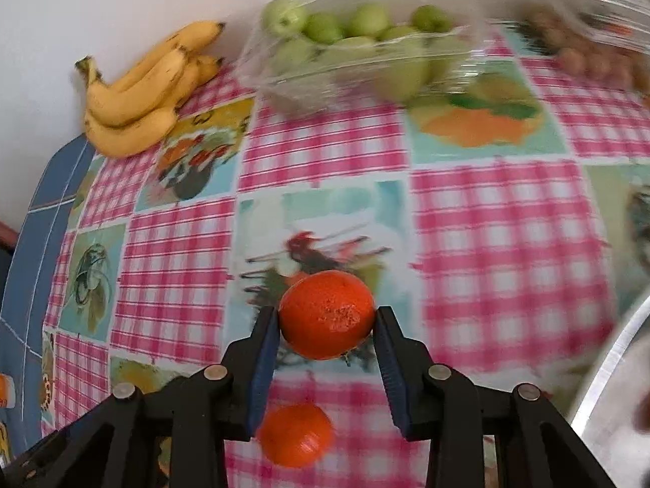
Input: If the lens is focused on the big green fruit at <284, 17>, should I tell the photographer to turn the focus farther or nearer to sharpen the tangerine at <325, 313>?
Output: nearer
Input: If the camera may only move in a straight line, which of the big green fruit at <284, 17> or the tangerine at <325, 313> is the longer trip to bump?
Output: the big green fruit
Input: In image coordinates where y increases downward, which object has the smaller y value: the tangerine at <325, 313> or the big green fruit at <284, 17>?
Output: the big green fruit
